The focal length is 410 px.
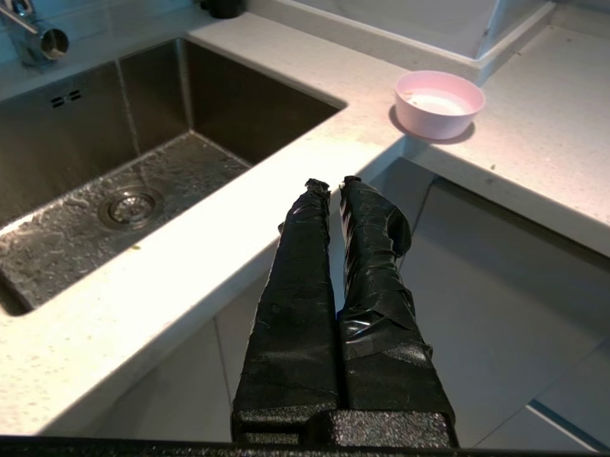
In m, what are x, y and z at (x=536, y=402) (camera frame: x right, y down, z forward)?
(0.402, 0.303, 0.731)

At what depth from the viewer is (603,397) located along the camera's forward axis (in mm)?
630

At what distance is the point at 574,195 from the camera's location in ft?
1.653

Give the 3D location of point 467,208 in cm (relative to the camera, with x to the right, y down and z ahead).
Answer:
(22.8, -2.8, 59.2)

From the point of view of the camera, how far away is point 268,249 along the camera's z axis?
408 millimetres

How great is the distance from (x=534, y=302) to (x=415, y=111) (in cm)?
32.8

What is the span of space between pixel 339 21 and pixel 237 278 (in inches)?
22.05

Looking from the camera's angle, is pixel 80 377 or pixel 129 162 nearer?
pixel 80 377

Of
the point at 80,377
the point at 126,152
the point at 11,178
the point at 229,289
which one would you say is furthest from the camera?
the point at 126,152

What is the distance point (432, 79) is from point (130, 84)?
1.707 feet

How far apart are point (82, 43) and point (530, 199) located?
753mm

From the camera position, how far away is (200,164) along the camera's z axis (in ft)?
2.733

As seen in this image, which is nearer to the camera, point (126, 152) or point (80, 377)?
point (80, 377)

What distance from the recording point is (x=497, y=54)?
2.244 ft

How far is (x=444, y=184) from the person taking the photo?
0.593m

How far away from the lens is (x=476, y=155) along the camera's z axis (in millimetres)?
548

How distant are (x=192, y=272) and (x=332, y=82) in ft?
1.378

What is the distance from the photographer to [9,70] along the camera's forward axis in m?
0.631

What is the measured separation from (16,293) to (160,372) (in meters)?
0.357

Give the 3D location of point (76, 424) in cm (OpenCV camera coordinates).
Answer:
(-17.5, 15.1, 30.5)

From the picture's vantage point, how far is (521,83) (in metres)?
0.698

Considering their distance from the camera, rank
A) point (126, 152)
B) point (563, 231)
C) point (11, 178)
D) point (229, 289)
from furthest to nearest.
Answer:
point (126, 152) > point (11, 178) > point (563, 231) > point (229, 289)
